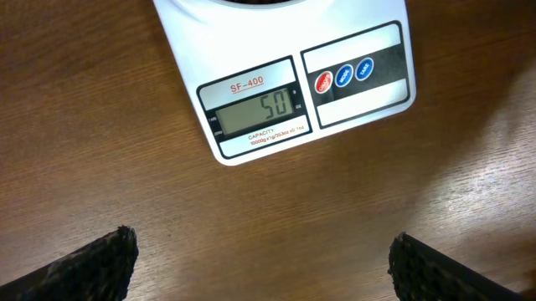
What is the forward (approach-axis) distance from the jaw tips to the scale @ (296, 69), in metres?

0.117 metres.

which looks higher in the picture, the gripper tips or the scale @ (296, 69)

The scale @ (296, 69).

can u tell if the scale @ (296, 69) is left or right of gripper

Right.

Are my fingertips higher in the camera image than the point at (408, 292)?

Yes.

